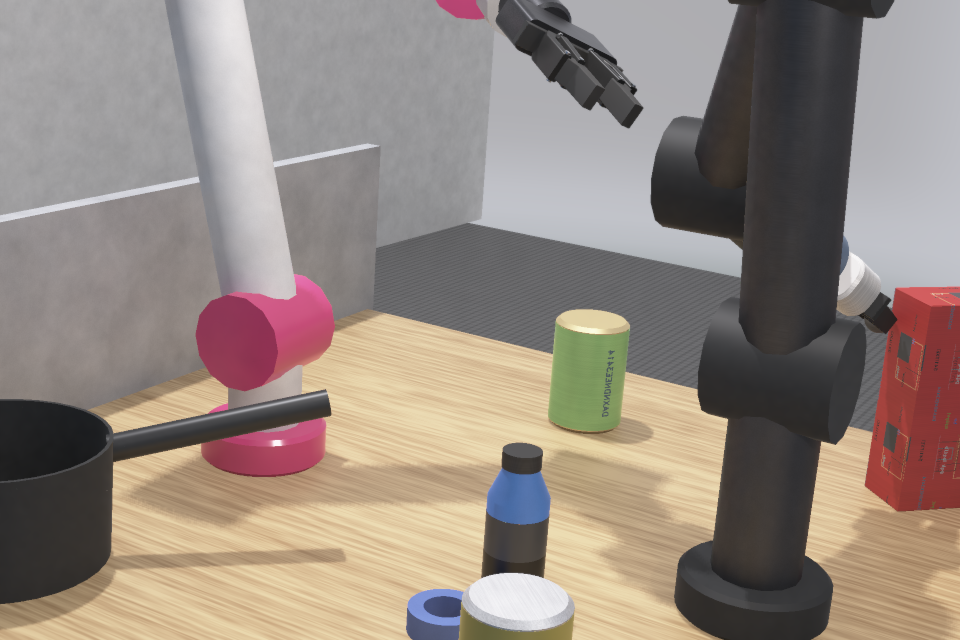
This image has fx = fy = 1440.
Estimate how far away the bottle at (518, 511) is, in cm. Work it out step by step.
True span ~ 4.7 cm
Edge pixels: (486, 509), (549, 514)
Span in the image = sqrt((549 - 486)**2 + (514 - 509)**2) = 63 px
Distance = focal length * true span / span in the image = 1440 * 4.7 / 63 = 107.4 cm
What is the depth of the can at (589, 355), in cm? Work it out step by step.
True span ~ 12.4 cm
Edge pixels: (583, 433), (594, 310)
Span in the image = sqrt((594 - 583)**2 + (433 - 310)**2) = 123 px
Distance = focal length * true span / span in the image = 1440 * 12.4 / 123 = 145.2 cm
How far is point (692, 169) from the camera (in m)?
1.089
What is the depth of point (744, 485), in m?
1.040
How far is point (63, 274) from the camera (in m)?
1.341
